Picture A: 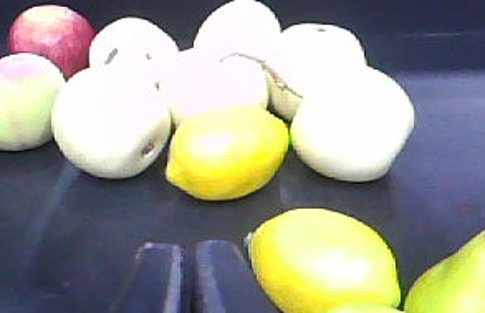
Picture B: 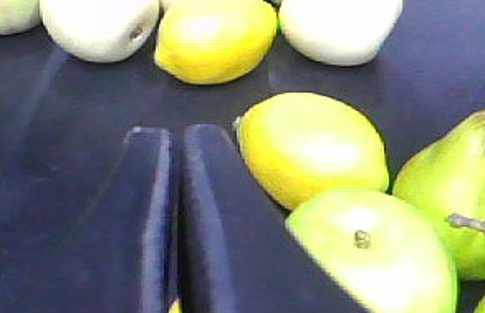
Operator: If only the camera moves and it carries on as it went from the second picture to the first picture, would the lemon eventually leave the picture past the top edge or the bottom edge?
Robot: The bottom edge
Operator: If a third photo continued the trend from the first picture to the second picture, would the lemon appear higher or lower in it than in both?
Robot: Higher
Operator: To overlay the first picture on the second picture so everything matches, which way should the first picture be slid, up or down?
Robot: Up
